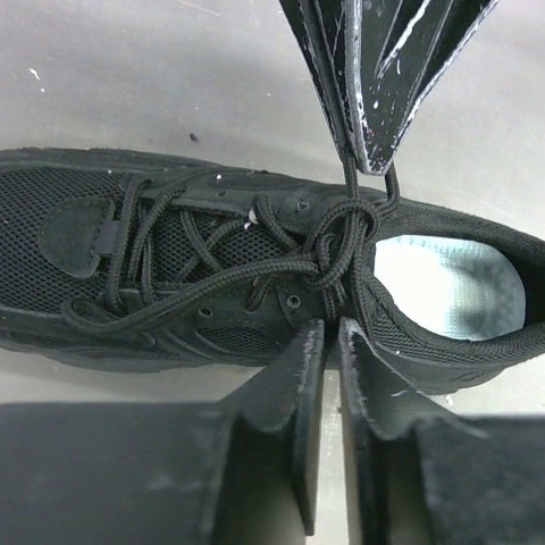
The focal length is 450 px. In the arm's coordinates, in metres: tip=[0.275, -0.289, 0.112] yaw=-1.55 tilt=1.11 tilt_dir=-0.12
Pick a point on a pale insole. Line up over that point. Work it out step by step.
Pale insole: pixel (455, 286)
Where the gripper would land: (330, 330)
Error right in the picture ≈ 0.077 m
Error up in the picture ≈ 0.027 m
Picture right, in the arm's axes = (cos(yaw), sin(yaw)) = (cos(-1.55), sin(-1.55)) = (0.021, -1.000)
Picture up, in the arm's axes = (-sin(yaw), cos(yaw)) = (1.000, 0.021)
Move = error right × picture right + error up × picture up = 0.077 × (0.021, -1.000) + 0.027 × (1.000, 0.021) = (0.029, -0.076) m
Target = tip + move = (0.275, -0.289) + (0.029, -0.076) = (0.304, -0.365) m
Length of the move = √(0.029² + (-0.076)²) = 0.081 m
Lined up to begin with (within 0.02 m)? 0.081 ≥ 0.02, so no
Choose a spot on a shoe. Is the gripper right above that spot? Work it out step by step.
Shoe: pixel (108, 260)
Where the gripper would land: (330, 330)
Error right in the picture ≈ -0.076 m
Error up in the picture ≈ 0.024 m
Picture right, in the arm's axes = (cos(yaw), sin(yaw)) = (cos(-1.55), sin(-1.55)) = (0.021, -1.000)
Picture up, in the arm's axes = (-sin(yaw), cos(yaw)) = (1.000, 0.021)
Move = error right × picture right + error up × picture up = -0.076 × (0.021, -1.000) + 0.024 × (1.000, 0.021) = (0.022, 0.077) m
Target = tip + move = (0.275, -0.289) + (0.022, 0.077) = (0.297, -0.212) m
Length of the move = √(0.022² + 0.077²) = 0.080 m
Lined up (within 0.02 m)? 0.080 ≥ 0.02, so no
